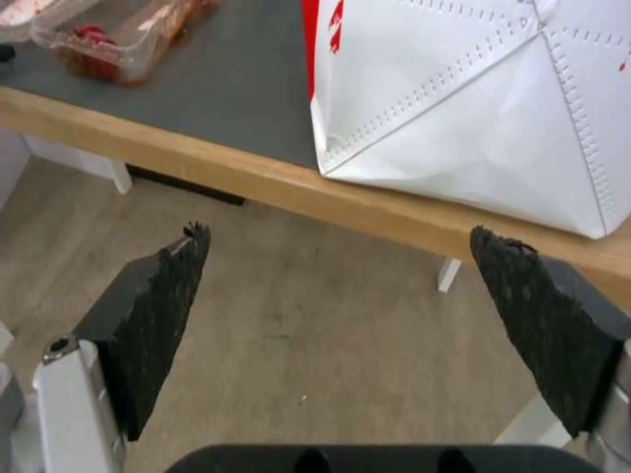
<question>what depth is the spot at pixel (486, 96) at
Answer in inches.</question>
<answer>7.0in.</answer>
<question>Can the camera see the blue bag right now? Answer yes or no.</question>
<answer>No.</answer>
<question>Point to the bag, then give the depth in inches.</question>
<answer>(473, 98), 7.0in</answer>
<question>How far is the spot at pixel (392, 216) to the spot at pixel (453, 168) in inches?</question>
<answer>1.9in.</answer>
